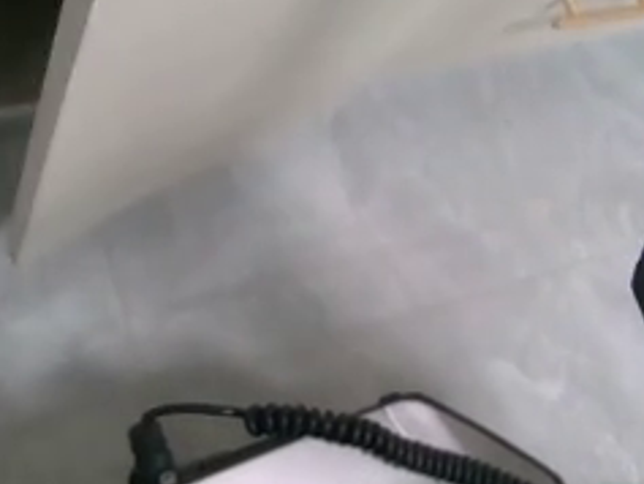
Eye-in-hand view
How much distance separates the camera from pixel (33,463)?
A) 0.723 m B) 1.351 m
Answer:
A
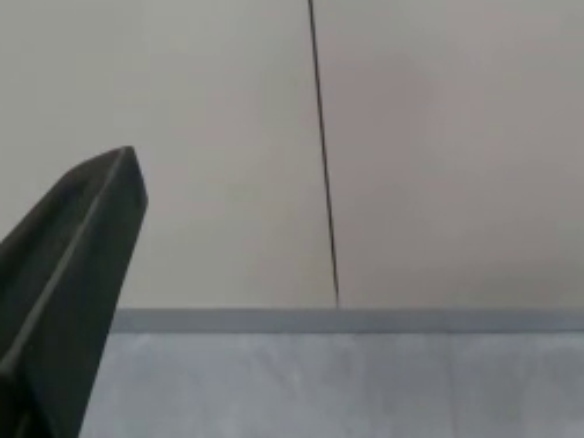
How much distance separates the camera from pixel (548,163)?
A) 0.631 m B) 0.403 m C) 0.988 m D) 1.548 m
Answer:
A
